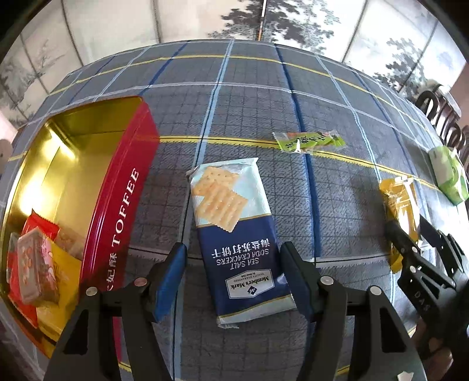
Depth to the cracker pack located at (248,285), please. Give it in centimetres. 10.5 centimetres
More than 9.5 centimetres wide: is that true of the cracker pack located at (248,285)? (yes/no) No
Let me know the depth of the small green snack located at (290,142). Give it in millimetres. 158 millimetres
